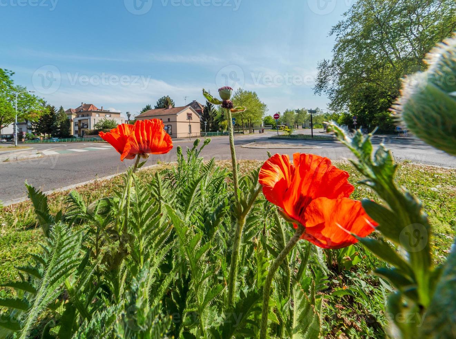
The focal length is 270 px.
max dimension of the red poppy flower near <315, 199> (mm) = 137
